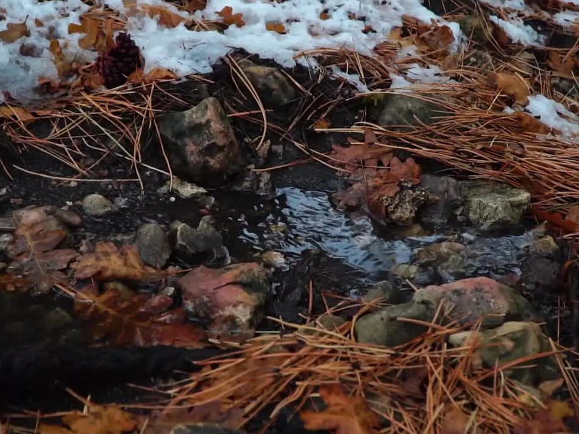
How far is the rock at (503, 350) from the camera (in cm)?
160.3
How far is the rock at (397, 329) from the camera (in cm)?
167.8
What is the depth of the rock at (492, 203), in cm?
230.5
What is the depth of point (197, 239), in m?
2.020
